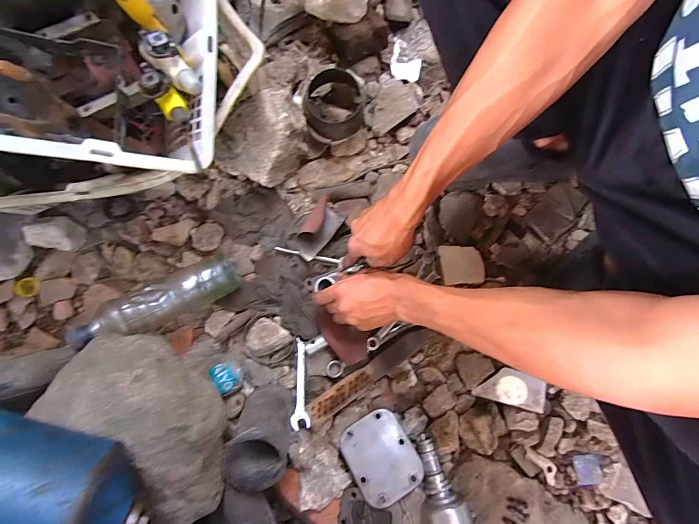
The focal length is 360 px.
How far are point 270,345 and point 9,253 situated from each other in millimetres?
439

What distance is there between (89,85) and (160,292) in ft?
0.90

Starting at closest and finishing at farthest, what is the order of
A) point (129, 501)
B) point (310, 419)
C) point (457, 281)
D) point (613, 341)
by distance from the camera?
point (613, 341) → point (129, 501) → point (310, 419) → point (457, 281)

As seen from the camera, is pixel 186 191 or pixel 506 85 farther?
pixel 186 191

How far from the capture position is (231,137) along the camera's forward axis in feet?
1.95

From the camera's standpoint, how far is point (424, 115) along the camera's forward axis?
635 millimetres

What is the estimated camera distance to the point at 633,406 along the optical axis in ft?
0.73

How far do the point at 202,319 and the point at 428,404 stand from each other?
1.253 feet

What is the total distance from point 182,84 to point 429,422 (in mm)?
572

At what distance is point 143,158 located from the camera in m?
0.41

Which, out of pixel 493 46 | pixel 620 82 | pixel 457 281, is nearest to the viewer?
pixel 493 46

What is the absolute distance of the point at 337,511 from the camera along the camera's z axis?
1.632ft

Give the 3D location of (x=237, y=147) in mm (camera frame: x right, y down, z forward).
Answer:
(-183, -189, 592)

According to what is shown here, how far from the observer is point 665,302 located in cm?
22.0

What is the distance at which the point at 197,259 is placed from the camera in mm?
600

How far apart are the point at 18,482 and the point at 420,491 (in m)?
0.45

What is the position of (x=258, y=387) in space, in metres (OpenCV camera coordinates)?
(-0.140, 0.193, 0.554)

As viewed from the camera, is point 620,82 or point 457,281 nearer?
point 620,82

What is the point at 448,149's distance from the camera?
329mm

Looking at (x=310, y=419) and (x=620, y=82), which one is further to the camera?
(x=310, y=419)

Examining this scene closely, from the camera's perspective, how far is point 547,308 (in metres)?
0.28

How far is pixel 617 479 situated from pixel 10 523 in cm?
70.0

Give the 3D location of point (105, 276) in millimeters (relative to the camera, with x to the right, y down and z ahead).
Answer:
(-410, 24, 605)
